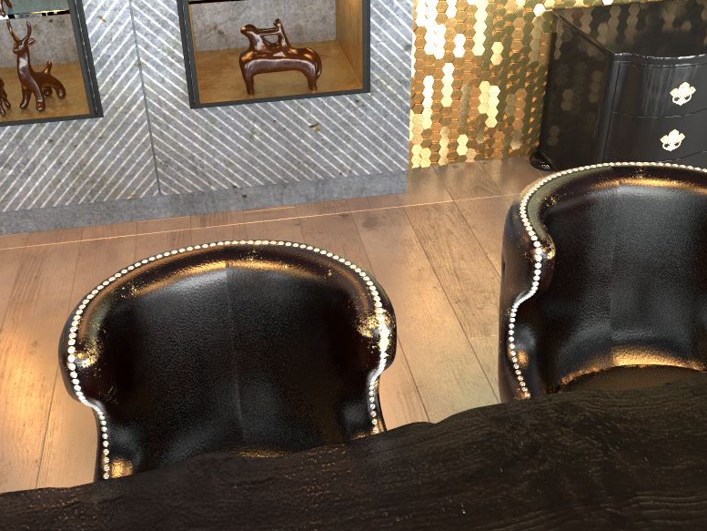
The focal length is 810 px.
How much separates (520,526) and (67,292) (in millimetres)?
2431

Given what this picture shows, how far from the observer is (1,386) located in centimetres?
265

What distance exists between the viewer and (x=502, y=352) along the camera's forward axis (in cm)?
152

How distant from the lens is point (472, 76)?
147 inches

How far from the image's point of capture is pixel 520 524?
1074 millimetres

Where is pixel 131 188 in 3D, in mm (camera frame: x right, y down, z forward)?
(-956, -333, 3419)

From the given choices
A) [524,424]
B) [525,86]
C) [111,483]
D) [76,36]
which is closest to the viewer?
[111,483]

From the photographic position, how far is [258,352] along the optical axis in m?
1.36

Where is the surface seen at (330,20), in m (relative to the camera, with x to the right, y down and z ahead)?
(-0.11, -1.16, 3.79)

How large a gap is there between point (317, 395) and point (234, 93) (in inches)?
86.3

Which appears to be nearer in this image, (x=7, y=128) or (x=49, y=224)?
(x=7, y=128)

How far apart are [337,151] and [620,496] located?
257 cm

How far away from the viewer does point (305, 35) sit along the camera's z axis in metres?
3.80

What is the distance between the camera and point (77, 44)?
9.80ft

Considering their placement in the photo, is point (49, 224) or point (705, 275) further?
point (49, 224)

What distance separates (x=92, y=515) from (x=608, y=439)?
28.9 inches

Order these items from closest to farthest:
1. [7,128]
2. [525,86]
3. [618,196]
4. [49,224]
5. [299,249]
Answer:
[299,249]
[618,196]
[7,128]
[49,224]
[525,86]

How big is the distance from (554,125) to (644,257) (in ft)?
7.49

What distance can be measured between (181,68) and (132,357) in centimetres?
217

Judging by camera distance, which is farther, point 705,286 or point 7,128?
point 7,128

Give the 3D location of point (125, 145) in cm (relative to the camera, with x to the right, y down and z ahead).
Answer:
(-95, -50, 331)

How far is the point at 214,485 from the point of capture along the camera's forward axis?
1.13m

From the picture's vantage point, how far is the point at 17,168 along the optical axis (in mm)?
3272
